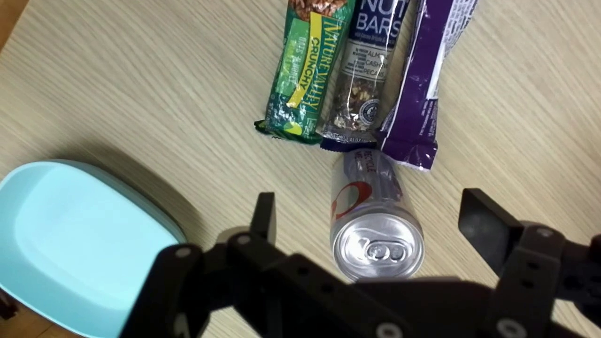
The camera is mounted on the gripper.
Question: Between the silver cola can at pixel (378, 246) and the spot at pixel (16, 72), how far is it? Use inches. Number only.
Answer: 12.4

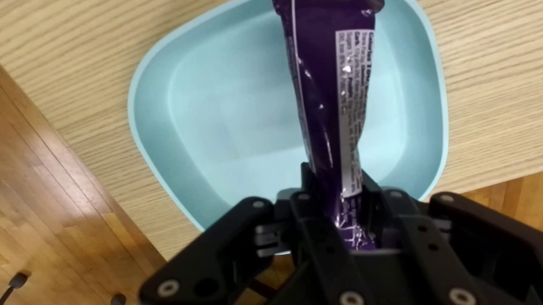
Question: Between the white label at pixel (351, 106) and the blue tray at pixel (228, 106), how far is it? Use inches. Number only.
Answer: 4.2

